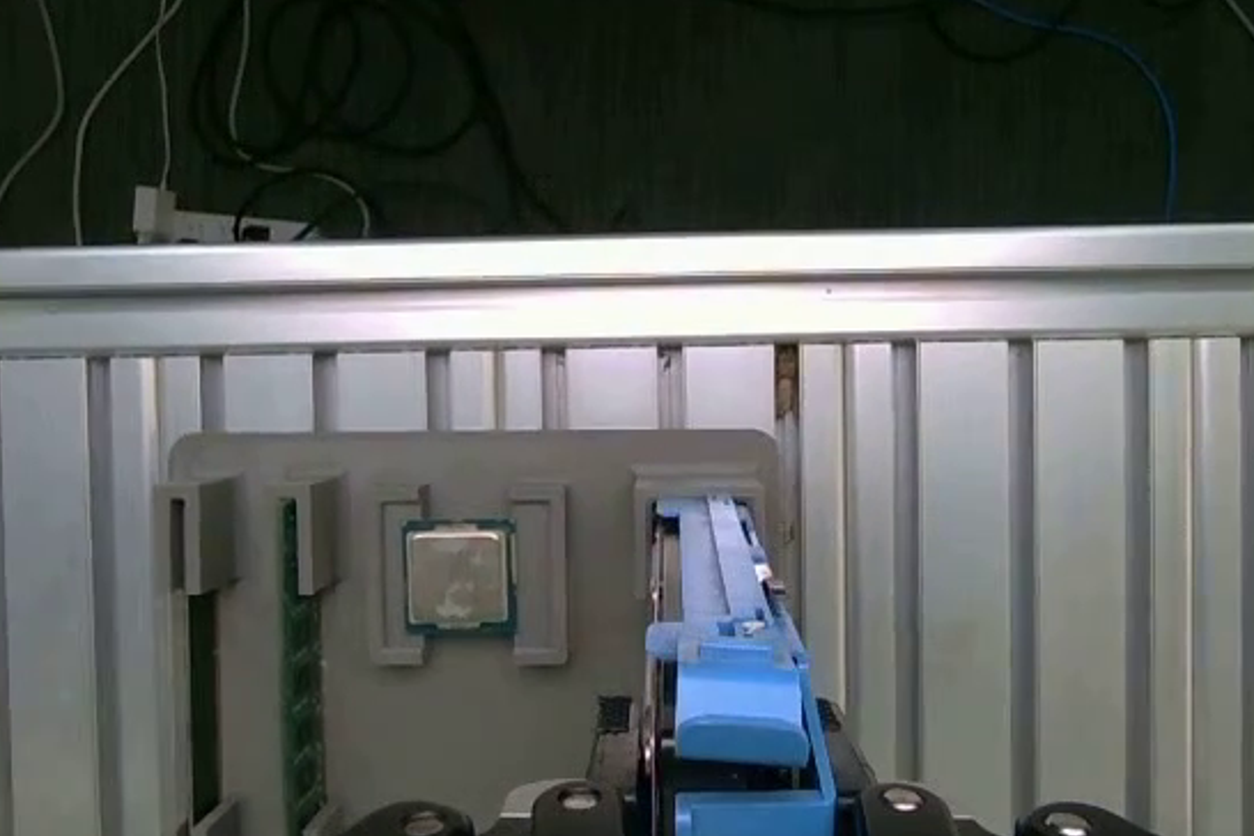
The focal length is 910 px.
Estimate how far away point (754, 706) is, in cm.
12.0
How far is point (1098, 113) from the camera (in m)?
1.134
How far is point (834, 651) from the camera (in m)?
0.314
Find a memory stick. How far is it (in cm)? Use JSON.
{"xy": [295, 674], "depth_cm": 28.7}
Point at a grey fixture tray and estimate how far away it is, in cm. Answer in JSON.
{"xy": [483, 467], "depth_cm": 30.4}
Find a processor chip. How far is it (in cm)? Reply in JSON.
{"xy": [460, 575], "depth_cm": 29.4}
